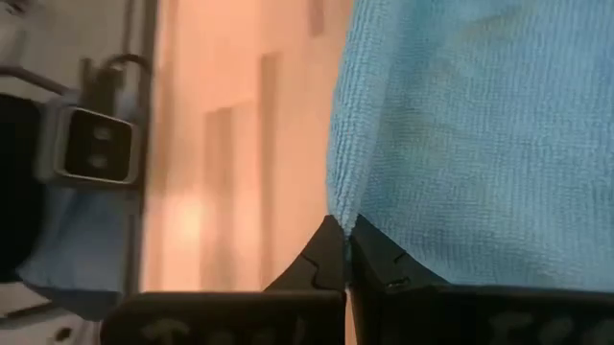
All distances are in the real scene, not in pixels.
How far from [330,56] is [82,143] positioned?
155 mm

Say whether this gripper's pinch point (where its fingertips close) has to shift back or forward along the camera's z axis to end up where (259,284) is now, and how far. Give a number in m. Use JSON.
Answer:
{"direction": "forward", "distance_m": 0.049}

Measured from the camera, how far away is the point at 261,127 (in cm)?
17.7

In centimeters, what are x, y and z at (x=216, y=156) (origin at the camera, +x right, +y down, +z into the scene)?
(-5.5, -1.0, 19.2)

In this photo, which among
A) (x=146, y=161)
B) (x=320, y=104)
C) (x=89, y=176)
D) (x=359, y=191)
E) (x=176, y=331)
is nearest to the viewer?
(x=176, y=331)

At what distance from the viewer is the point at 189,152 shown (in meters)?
0.206

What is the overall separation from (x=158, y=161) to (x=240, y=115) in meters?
0.077

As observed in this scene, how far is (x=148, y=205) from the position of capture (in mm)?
215

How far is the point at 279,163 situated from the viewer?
0.542 ft

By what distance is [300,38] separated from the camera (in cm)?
17.2

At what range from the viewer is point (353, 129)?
0.108 metres

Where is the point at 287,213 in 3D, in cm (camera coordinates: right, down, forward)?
(-0.9, 2.0, 15.7)

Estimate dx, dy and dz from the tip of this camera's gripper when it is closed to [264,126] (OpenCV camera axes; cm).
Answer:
(-3.4, -4.5, 6.6)

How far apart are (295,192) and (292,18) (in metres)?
0.099

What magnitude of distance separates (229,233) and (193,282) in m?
0.038

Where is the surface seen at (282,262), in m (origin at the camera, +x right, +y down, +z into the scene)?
(-0.012, 0.044, 0.154)

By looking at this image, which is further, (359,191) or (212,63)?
(212,63)

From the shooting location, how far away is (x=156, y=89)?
23.3 cm

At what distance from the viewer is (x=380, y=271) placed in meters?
0.067

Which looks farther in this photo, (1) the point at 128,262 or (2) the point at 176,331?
(1) the point at 128,262

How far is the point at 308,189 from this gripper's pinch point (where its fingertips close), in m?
0.047

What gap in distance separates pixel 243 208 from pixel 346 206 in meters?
0.083

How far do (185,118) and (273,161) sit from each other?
0.087 m

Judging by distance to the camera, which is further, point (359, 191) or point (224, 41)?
point (224, 41)

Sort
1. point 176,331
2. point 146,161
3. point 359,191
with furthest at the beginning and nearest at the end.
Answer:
1. point 146,161
2. point 359,191
3. point 176,331

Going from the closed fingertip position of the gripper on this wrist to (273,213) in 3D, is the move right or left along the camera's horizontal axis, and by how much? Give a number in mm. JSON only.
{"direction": "left", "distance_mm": 27}

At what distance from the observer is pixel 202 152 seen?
0.199 meters
